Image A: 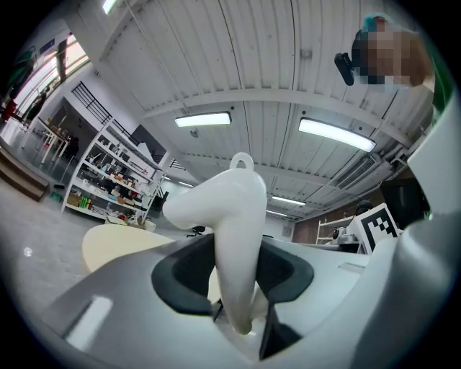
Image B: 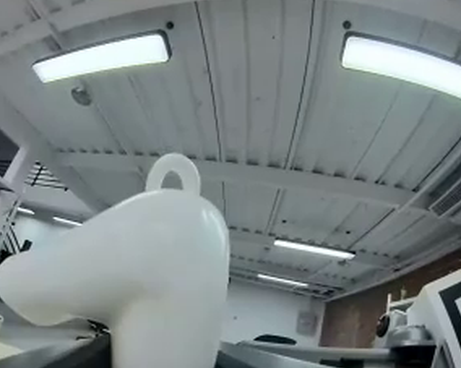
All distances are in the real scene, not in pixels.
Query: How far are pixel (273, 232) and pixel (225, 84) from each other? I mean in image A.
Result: 7.0 metres.
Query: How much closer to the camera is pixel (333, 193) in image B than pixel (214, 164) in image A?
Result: 0.6 metres.
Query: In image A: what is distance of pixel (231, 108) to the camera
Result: 1.6 metres.
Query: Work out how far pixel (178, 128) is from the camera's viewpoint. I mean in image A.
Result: 2.6 metres.
